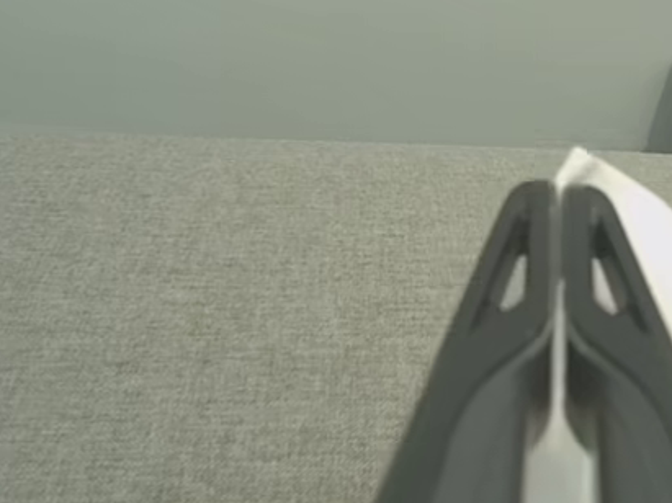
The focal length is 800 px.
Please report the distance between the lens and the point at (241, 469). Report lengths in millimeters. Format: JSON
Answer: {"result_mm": 186}
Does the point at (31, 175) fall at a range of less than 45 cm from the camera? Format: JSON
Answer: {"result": true}
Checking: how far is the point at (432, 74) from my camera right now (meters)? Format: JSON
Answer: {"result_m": 0.550}
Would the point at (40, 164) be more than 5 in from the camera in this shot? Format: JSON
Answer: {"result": true}
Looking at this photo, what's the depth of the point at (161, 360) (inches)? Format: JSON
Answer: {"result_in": 8.2}
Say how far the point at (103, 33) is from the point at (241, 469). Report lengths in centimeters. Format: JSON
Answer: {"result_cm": 41.2}
